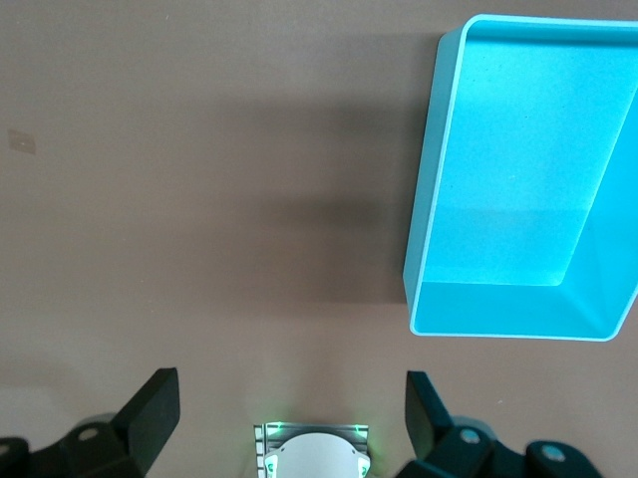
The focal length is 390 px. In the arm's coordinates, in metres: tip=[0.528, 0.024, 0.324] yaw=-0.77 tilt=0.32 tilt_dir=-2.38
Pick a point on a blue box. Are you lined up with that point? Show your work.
Blue box: at (523, 241)
Spot straight below the gripper: (312, 175)
Error right in the picture ≈ 0.274 m
Error up in the picture ≈ -0.090 m
Picture right, in the arm's axes = (cos(yaw), sin(yaw)) = (cos(-0.77), sin(-0.77)) = (0.718, -0.696)
Picture up, in the arm's axes = (-sin(yaw), cos(yaw)) = (0.696, 0.718)
Move = error right × picture right + error up × picture up = 0.274 × (0.718, -0.696) + (-0.090) × (0.696, 0.718) = (0.134, -0.255) m
Goal = tip + move = (0.528, 0.024) + (0.134, -0.255) = (0.662, -0.231) m
Length of the move = √(0.134² + (-0.255)²) = 0.288 m
Lined up (within 0.02 m)? 0.288 ≥ 0.02, so no
